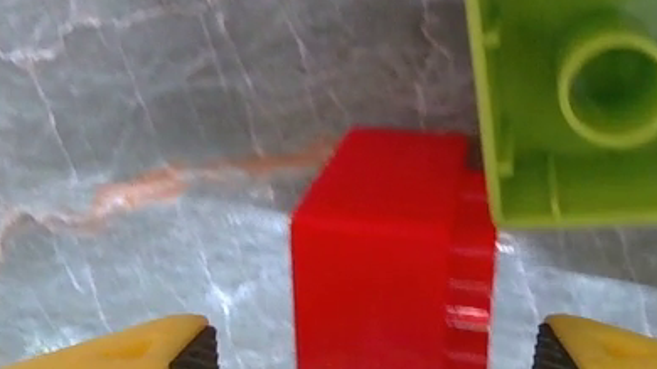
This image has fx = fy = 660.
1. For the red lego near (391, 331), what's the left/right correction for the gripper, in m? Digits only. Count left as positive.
-0.002
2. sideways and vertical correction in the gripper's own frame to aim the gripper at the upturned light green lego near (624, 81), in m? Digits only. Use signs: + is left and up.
[-0.032, 0.037]
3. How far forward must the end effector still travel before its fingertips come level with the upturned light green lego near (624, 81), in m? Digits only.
0.008
